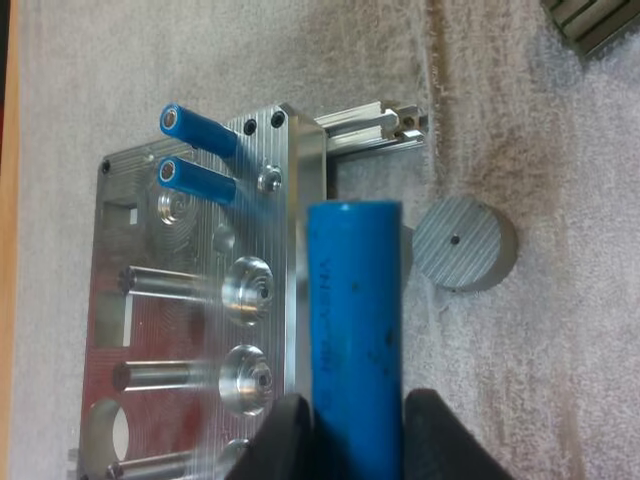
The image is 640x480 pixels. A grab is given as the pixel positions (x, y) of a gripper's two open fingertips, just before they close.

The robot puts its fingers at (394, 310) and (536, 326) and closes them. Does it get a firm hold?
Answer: No

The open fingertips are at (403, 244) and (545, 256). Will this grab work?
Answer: Yes

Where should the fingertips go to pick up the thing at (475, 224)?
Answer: [[444, 306], [494, 186]]

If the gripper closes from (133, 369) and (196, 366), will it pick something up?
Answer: Yes

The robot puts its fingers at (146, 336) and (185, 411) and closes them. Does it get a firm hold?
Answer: Yes

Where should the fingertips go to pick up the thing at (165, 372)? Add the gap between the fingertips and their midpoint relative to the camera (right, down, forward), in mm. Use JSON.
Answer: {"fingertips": [[162, 407], [164, 343]], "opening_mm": 38, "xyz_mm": [-102, 75, 370]}

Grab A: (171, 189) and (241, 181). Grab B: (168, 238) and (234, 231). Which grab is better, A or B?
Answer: A

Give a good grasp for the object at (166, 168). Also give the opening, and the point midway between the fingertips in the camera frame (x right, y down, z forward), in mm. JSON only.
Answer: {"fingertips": [[175, 215], [240, 151]], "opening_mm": 61, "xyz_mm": [-76, -40, 367]}

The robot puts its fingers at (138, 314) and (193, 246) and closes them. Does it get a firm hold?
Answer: Yes

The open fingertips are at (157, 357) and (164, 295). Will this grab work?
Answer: No

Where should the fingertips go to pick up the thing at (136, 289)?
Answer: [[162, 315], [171, 254]]

